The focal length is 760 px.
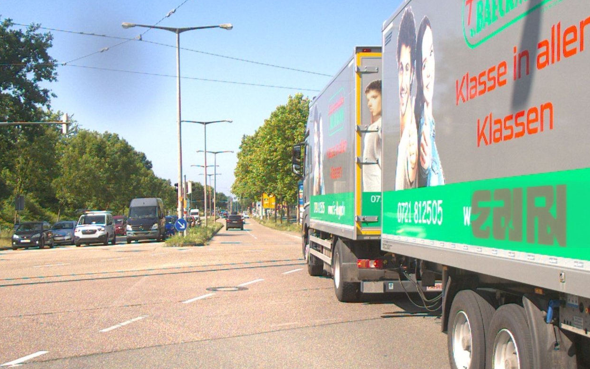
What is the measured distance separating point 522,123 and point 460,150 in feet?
4.07

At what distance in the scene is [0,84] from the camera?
4885 centimetres

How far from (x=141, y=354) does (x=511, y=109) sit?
4.93 meters

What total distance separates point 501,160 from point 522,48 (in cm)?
78

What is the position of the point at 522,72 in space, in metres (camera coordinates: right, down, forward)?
(1.48, -0.69, 5.09)

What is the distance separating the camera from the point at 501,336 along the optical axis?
583cm

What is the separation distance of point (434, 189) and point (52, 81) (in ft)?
156

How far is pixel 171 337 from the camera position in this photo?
376 inches

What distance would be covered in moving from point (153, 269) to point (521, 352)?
15687 millimetres

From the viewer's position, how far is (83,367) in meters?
7.74

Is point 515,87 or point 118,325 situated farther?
point 118,325

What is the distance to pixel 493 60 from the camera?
566 cm

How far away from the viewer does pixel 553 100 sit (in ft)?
15.6

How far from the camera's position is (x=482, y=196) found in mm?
5923

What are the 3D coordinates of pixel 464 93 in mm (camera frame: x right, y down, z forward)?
(1354, -695, 6239)

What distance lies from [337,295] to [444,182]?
7132mm

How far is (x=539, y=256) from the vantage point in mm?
4985

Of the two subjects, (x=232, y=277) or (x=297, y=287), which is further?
(x=232, y=277)

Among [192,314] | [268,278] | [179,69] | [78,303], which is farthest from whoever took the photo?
[179,69]

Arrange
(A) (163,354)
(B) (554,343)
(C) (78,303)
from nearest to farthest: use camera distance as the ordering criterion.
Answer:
(B) (554,343)
(A) (163,354)
(C) (78,303)

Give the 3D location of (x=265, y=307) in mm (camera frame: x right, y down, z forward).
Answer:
(-479, 1885, 12184)

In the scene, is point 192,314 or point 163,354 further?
point 192,314

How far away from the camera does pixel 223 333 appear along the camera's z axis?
385 inches
